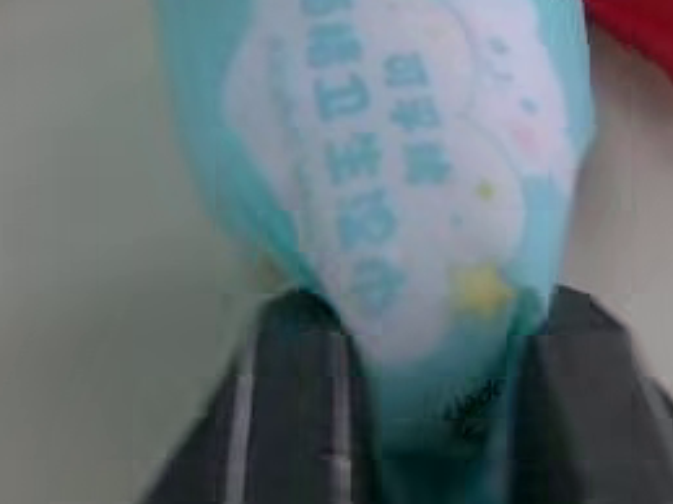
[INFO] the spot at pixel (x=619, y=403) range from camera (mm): 69
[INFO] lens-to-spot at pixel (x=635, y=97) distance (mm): 128
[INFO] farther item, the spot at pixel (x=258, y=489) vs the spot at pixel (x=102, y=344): spot at pixel (x=102, y=344)
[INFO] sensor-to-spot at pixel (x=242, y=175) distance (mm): 87
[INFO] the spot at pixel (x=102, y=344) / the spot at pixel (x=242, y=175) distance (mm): 27
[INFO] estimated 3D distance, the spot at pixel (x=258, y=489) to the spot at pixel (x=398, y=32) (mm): 42
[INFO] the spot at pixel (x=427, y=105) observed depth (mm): 84
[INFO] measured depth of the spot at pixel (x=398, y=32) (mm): 87
